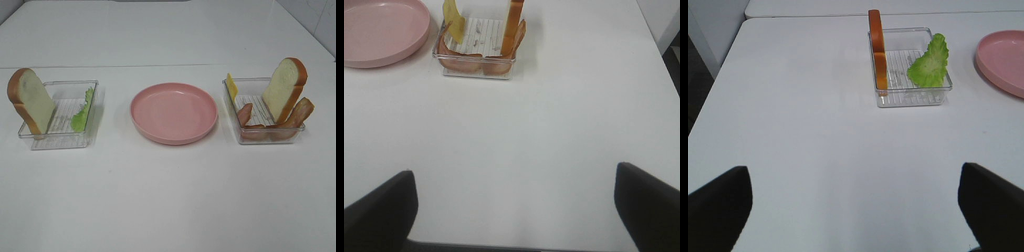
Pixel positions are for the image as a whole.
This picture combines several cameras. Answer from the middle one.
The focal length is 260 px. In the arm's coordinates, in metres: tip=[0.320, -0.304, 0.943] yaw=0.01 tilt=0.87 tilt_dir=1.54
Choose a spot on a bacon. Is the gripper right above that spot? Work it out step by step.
Bacon: pixel (472, 60)
Where the gripper would land: (498, 232)
Offset right in the image ≈ -0.044 m
Offset up in the image ≈ 0.253 m
Image right, in the arm's axes = (cos(yaw), sin(yaw)) = (cos(0.01), sin(0.01)) = (1.000, 0.010)
Image up, in the arm's axes = (-sin(yaw), cos(yaw)) = (-0.010, 1.000)
Move = offset right * image right + offset up * image up = -0.044 * (1.000, 0.010) + 0.253 * (-0.010, 1.000) = (-0.047, 0.253) m
Target = tip + move = (0.320, -0.304) + (-0.047, 0.253) = (0.273, -0.051) m
Distance to move = sqrt((-0.047)^2 + 0.253^2) = 0.257 m
Lined up (within 0.02 m)? 0.257 >= 0.02, so no
